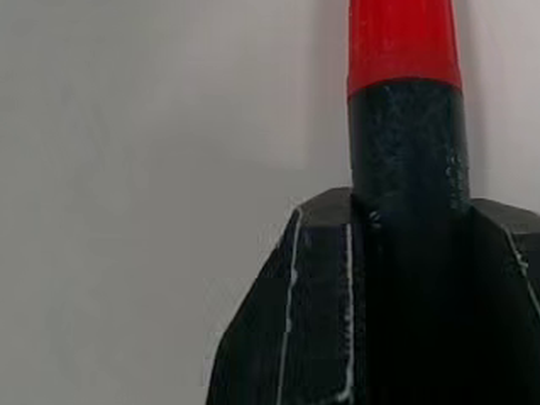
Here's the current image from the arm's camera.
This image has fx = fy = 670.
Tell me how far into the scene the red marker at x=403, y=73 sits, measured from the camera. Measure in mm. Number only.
96
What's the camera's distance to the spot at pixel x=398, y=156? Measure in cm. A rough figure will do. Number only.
9
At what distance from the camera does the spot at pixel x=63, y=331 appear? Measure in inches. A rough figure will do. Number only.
4
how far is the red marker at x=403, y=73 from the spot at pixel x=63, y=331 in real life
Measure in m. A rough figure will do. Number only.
0.06
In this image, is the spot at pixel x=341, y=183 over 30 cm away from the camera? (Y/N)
N
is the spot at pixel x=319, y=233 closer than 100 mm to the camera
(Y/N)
Y
